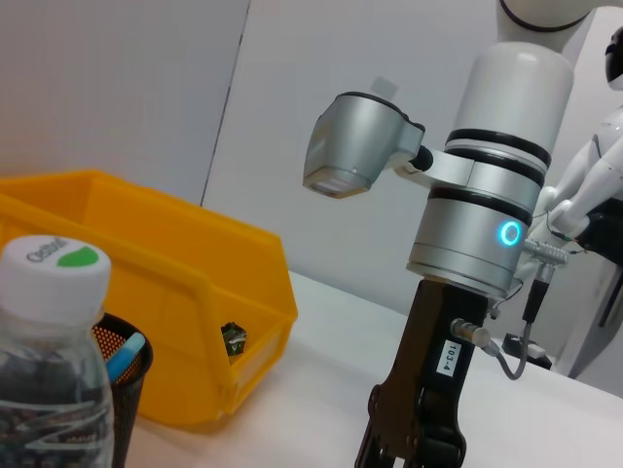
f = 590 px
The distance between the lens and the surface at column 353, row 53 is 757 mm.
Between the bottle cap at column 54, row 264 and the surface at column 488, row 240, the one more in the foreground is the bottle cap at column 54, row 264.
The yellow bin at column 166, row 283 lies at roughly 377 mm from the camera.
